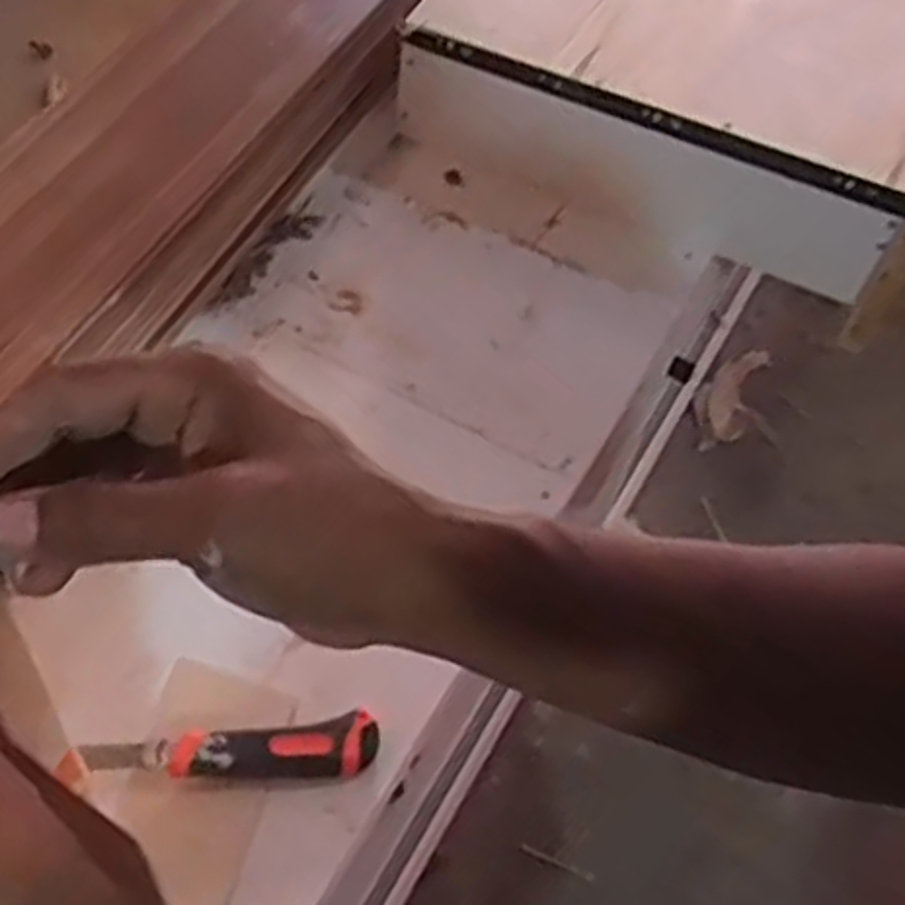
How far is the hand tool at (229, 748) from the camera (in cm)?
72.3
